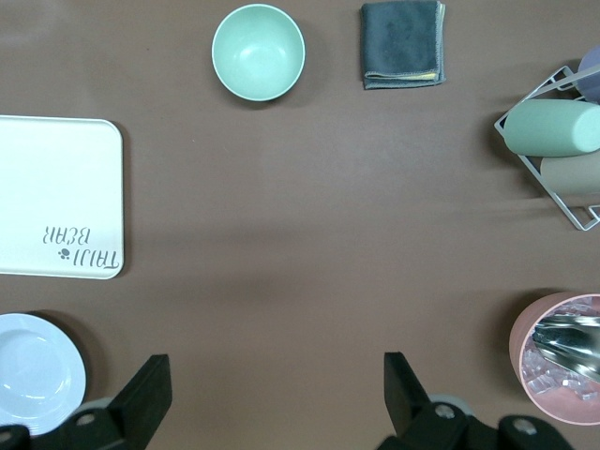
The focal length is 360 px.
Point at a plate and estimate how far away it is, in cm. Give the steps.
Location: (61, 164)
Edges: (61, 118), (61, 276)
Size in the image = 276 − 118 = 158 px
True size ≈ 26.6 cm
Depth = focal length × true size ÷ size in the image = 360 × 26.6 ÷ 158 = 60.6 cm
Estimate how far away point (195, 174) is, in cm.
59.7
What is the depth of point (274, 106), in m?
0.579
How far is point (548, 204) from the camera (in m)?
0.579
